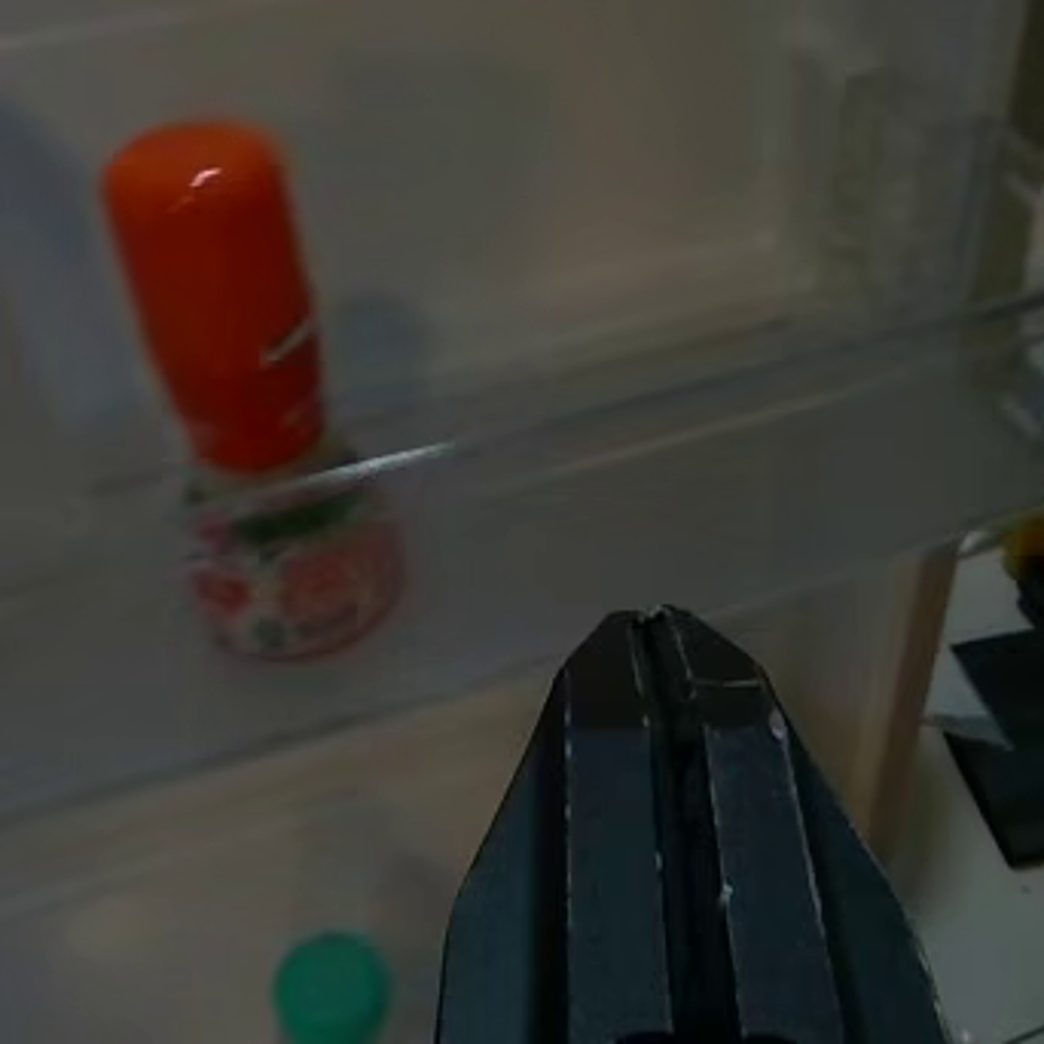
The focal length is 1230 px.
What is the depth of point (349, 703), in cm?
22.7
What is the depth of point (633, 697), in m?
0.090
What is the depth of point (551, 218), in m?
0.299
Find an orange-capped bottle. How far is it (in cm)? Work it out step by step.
Location: (297, 566)
Endpoints: (171, 125), (321, 650)
Size in pixels = √((321 - 171)² + (650 - 125)²) = 546 px
Physical size ≈ 9.2 cm
Depth = focal length × physical size / size in pixels = 1230 × 9.2 / 546 = 20.7 cm
